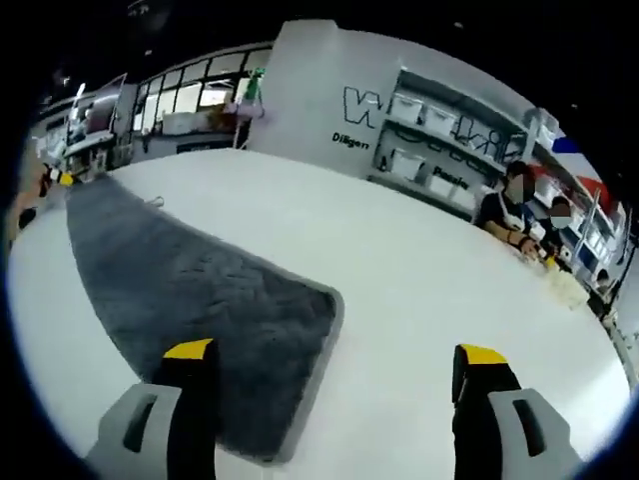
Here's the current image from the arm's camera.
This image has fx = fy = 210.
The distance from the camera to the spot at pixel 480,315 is 24 cm.
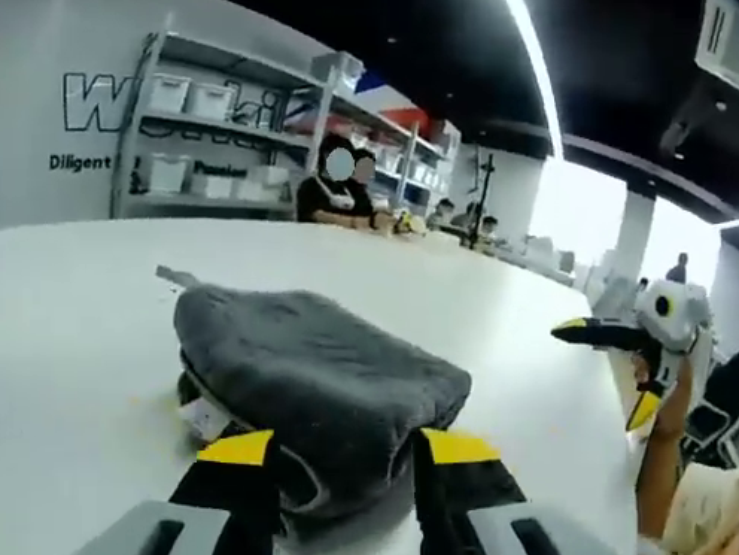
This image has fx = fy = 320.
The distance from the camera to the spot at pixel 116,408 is 15 cm.
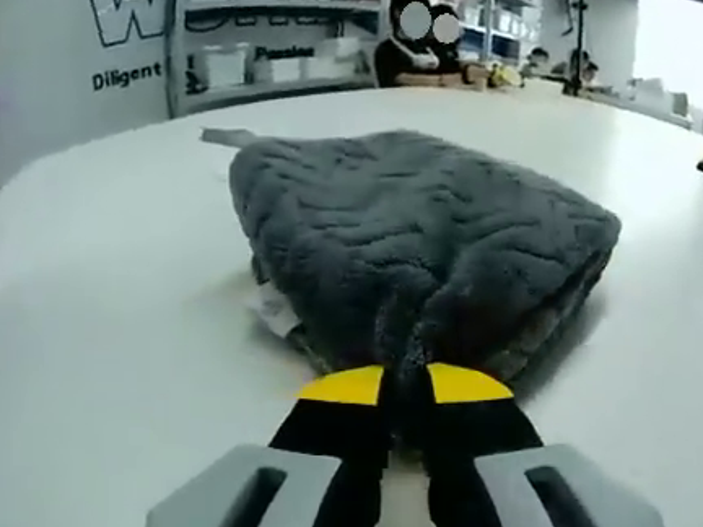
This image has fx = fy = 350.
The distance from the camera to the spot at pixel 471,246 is 13 cm.
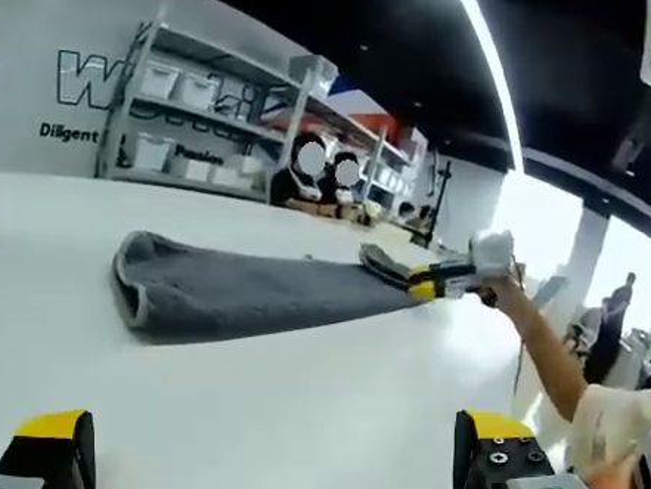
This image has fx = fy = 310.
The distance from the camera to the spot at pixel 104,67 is 170 cm.
